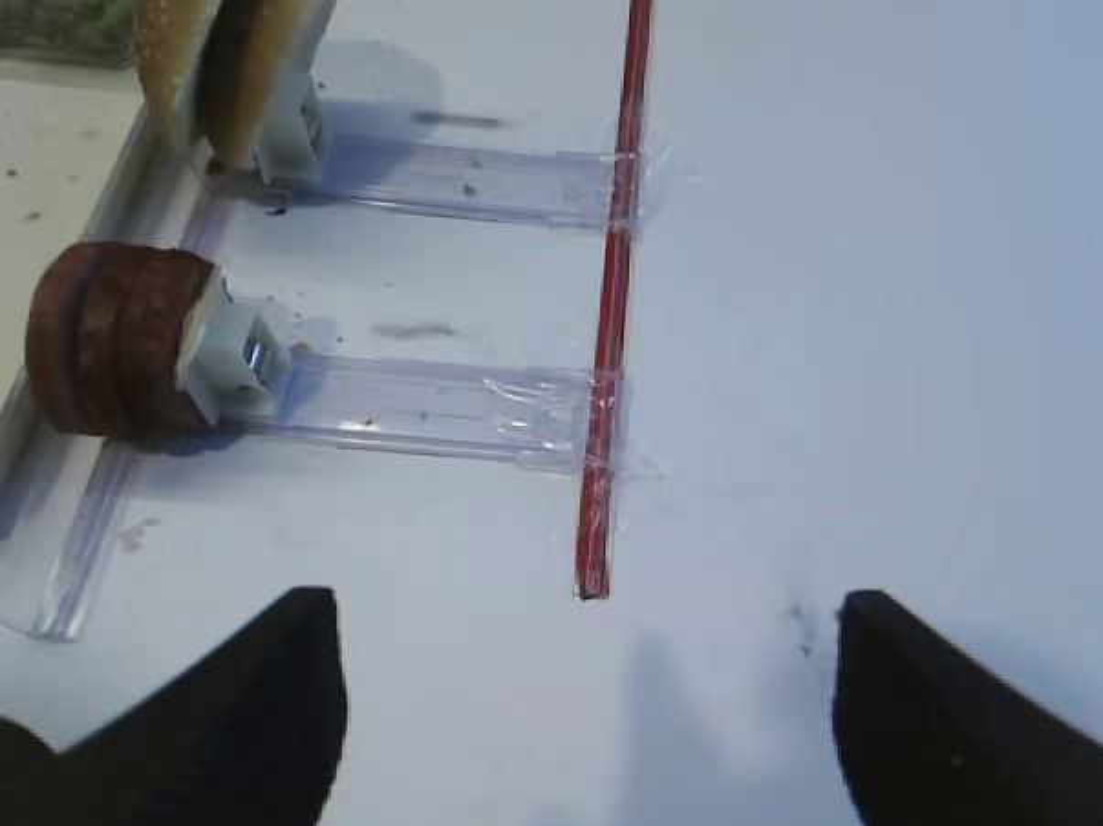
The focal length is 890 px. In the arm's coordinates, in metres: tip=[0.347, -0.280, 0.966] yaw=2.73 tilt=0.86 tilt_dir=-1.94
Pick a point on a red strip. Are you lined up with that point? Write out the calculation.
Red strip: pixel (595, 521)
Where the gripper would land if it went straight down: (607, 779)
Offset right in the image ~ -0.004 m
Offset up in the image ~ 0.081 m
Image right, in the arm's axes = (cos(yaw), sin(yaw)) = (cos(2.73), sin(2.73)) = (-0.916, 0.400)
Image up, in the arm's axes = (-sin(yaw), cos(yaw)) = (-0.400, -0.916)
Move = offset right * image right + offset up * image up = -0.004 * (-0.916, 0.400) + 0.081 * (-0.400, -0.916) = (-0.029, -0.076) m
New position = tip + move = (0.347, -0.280) + (-0.029, -0.076) = (0.318, -0.356) m
Length of the move = sqrt((-0.029)**2 + (-0.076)**2) = 0.081 m
Lined up (within 0.02 m)? 0.081 >= 0.02, so no
